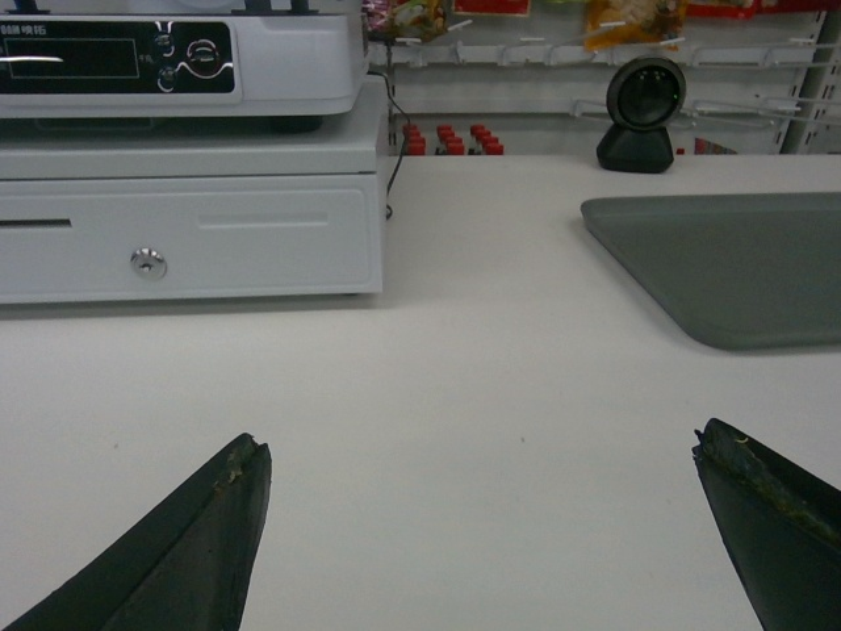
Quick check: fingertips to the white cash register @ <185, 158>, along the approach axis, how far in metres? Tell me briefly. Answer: Approximately 0.241m.
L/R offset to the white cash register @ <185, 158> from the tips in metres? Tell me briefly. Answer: Best guess: 0.150m to the left.
